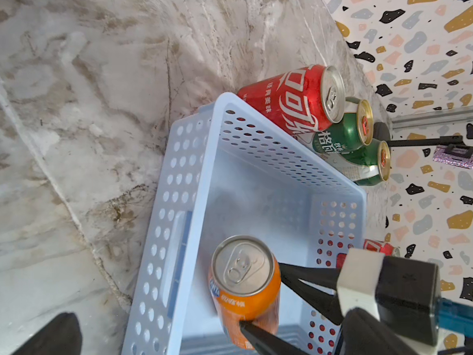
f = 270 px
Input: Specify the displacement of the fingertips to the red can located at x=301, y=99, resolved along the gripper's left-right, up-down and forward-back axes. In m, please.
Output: Right by 0.088m / up by 0.025m / forward by 0.205m.
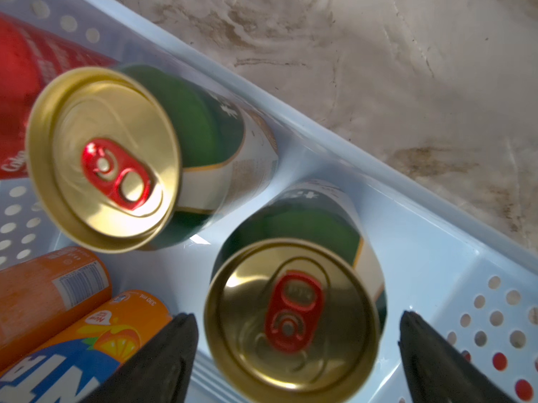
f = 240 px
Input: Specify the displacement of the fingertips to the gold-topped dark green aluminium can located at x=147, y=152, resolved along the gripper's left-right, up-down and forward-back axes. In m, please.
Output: Left by 0.048m / up by 0.063m / forward by 0.009m.
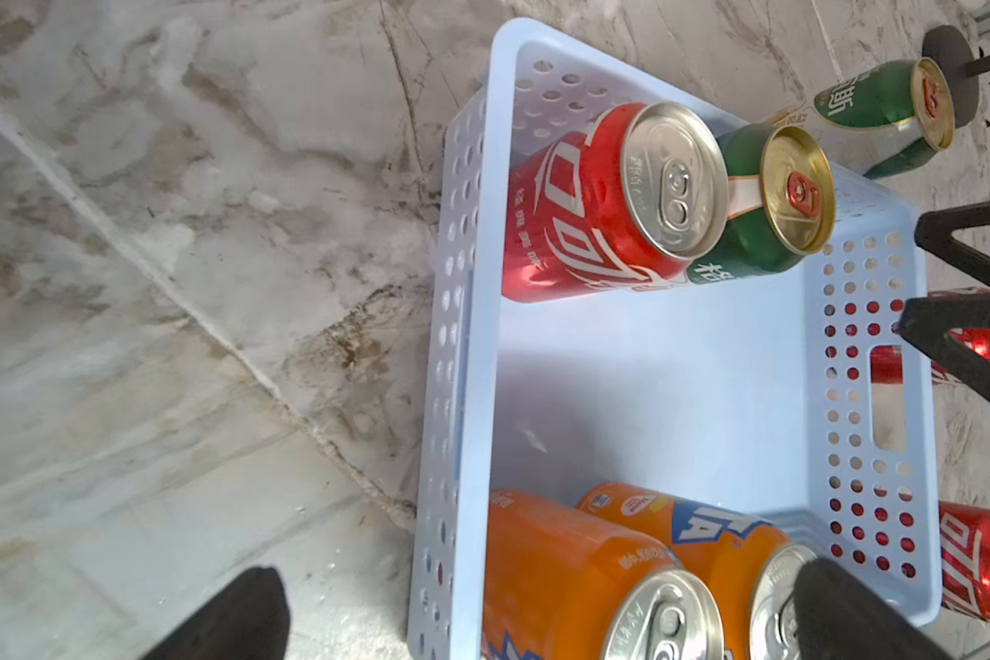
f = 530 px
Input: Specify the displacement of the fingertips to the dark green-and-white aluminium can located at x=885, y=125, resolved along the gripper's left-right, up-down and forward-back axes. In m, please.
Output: Right by 0.204m / up by 0.029m / forward by 0.256m.
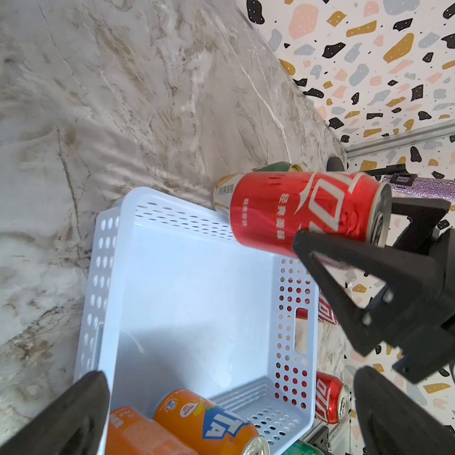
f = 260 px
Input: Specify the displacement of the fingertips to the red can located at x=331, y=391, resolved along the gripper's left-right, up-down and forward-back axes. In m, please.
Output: Right by 0.156m / down by 0.285m / forward by 0.187m.
